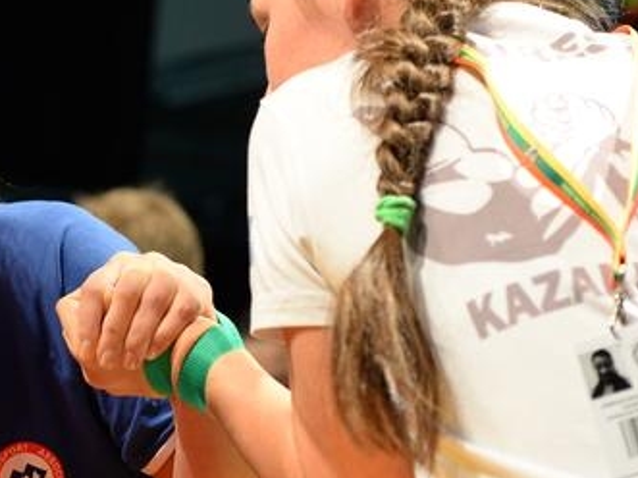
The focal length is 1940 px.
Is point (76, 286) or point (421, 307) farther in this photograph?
point (76, 286)

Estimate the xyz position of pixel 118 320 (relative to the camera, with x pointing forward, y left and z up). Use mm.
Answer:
(1681, 174, -71)

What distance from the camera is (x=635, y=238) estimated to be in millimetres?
1404

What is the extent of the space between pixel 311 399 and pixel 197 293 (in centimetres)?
26

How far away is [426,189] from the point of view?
1.44 m

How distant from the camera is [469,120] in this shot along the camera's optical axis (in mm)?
1469

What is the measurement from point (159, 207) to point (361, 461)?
7.12ft

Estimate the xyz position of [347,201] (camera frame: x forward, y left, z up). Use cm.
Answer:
(146, -2, 3)

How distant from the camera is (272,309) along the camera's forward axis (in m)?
1.48

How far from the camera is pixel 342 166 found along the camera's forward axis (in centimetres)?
147

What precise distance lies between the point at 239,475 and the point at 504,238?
0.65 metres

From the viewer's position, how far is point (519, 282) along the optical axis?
1.39m

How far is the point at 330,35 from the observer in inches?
65.5

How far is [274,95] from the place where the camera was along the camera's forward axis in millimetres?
1571

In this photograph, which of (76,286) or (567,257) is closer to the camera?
(567,257)

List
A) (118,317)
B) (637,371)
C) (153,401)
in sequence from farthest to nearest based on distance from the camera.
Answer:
1. (153,401)
2. (118,317)
3. (637,371)

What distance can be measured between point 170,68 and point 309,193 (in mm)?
5385

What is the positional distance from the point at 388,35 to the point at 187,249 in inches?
79.7

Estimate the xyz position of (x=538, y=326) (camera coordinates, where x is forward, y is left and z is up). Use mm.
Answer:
(1377, -153, -62)

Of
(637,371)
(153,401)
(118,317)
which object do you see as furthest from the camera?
(153,401)

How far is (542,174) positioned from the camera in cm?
143

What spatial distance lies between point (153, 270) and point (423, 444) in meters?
0.37

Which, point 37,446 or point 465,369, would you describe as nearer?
point 465,369
